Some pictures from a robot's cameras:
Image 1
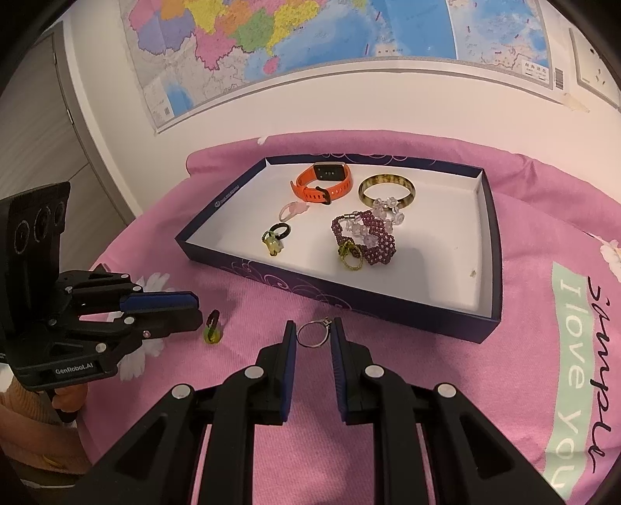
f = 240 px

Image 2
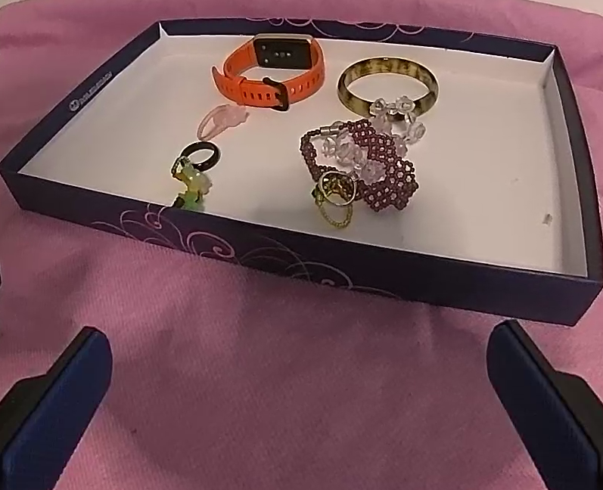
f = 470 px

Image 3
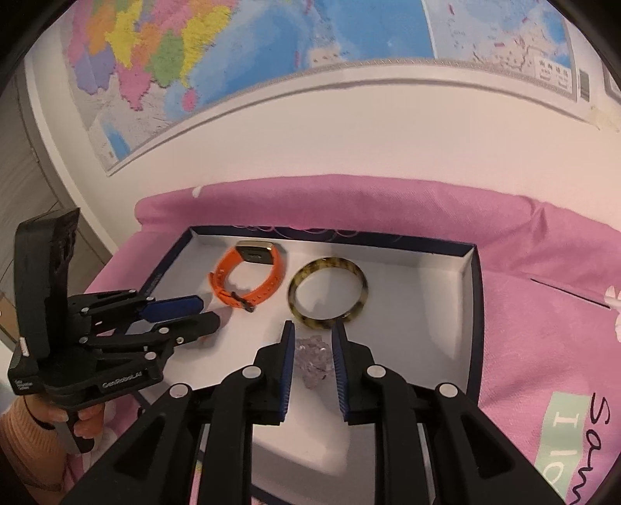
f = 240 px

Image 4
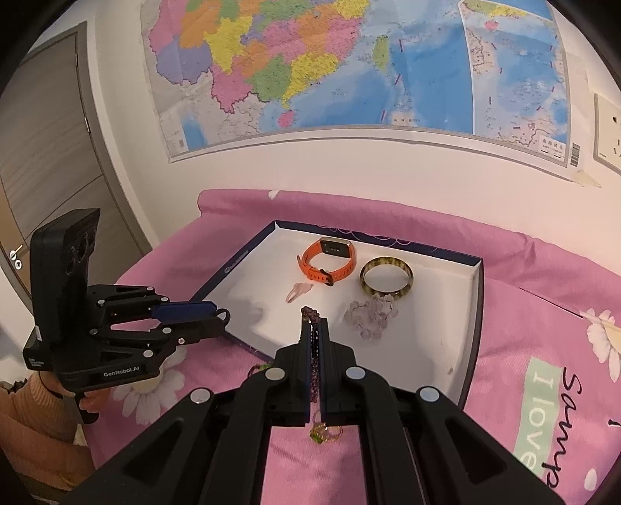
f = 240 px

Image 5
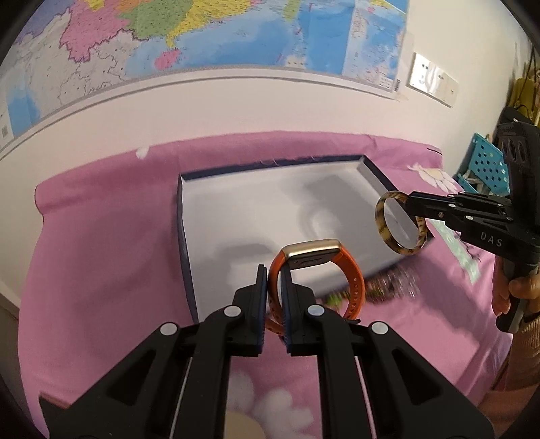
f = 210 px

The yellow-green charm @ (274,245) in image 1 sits two hundred twelve millimetres from the camera.
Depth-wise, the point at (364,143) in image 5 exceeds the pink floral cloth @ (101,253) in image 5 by one hundred ninety-two millimetres.
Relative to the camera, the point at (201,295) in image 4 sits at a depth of two hundred seventy-two millimetres.
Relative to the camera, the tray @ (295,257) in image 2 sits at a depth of one hundred eighty millimetres.
